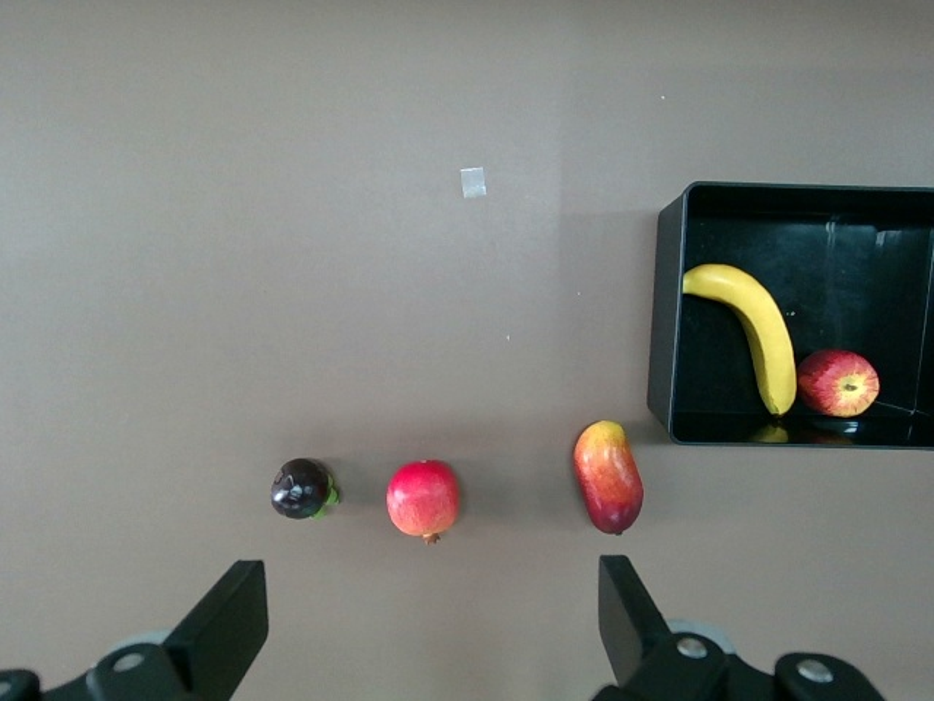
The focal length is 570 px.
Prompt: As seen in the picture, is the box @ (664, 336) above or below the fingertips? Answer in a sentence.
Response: In the picture, the box @ (664, 336) is above the fingertips.

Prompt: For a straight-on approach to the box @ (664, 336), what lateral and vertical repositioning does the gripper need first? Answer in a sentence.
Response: For the TCP to aim directly at the box, the required in-plane correction is 198 mm to the right and 48 mm up.

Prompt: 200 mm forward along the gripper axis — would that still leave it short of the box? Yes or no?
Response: Yes.

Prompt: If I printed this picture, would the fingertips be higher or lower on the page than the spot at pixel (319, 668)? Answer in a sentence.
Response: The fingertips are higher in the picture.

